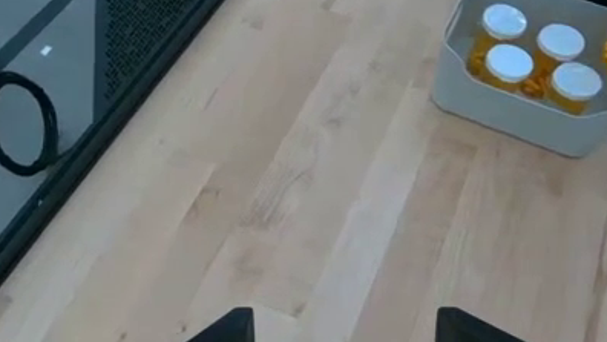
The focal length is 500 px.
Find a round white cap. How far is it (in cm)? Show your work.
Pixel: (505, 20)
Opposite edges: (483, 12), (522, 31)
Apparent span = sqrt((522 - 483)^2 + (31 - 12)^2) = 43 px
Physical span ≈ 4.4 cm
Distance from the camera = focal length * physical span / apparent span = 500 * 4.4 / 43 = 51.2 cm
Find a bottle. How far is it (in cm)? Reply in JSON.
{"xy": [560, 49], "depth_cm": 49.1}
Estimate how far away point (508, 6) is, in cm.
51.5
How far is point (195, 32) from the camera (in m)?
0.58
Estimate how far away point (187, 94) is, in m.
0.54
